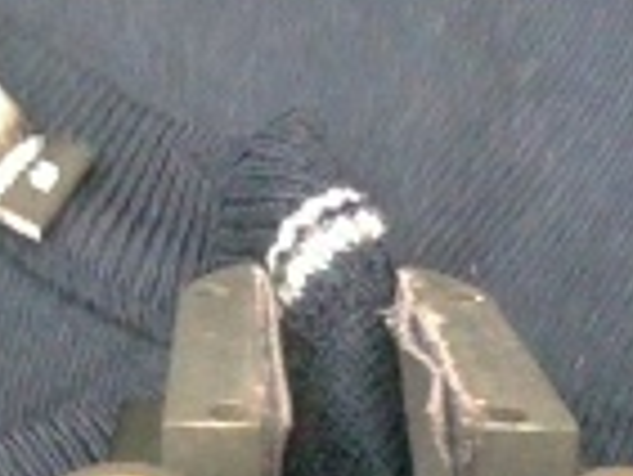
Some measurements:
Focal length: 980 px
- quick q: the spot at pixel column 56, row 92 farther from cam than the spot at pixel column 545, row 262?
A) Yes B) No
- A
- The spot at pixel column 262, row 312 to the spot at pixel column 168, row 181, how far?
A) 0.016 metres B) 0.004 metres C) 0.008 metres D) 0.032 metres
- D
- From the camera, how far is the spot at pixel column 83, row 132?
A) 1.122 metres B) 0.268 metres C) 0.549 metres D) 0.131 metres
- D
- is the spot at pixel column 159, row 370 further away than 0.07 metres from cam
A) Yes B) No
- A
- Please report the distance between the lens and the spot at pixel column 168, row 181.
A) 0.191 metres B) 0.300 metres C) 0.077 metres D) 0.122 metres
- D
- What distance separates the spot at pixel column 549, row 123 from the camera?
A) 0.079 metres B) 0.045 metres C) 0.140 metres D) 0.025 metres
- C
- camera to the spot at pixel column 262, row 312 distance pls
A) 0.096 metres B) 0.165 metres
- A
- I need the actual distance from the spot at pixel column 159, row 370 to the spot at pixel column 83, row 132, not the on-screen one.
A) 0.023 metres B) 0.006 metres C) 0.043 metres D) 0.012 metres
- C
